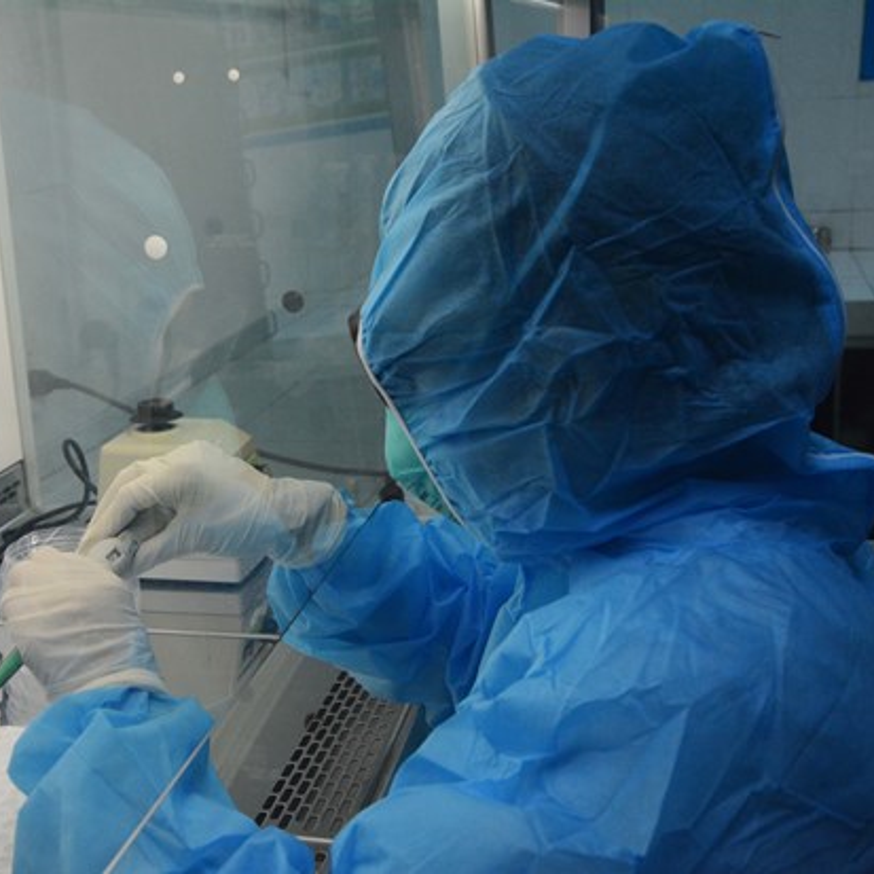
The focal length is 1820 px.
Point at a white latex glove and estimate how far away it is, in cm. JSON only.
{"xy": [216, 511], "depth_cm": 131.0}
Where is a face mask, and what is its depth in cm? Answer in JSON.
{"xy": [409, 466], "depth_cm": 130.1}
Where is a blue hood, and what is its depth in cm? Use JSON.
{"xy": [610, 299], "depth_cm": 111.6}
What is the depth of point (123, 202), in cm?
169.4
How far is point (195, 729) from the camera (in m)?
1.111
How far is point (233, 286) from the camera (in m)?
1.755
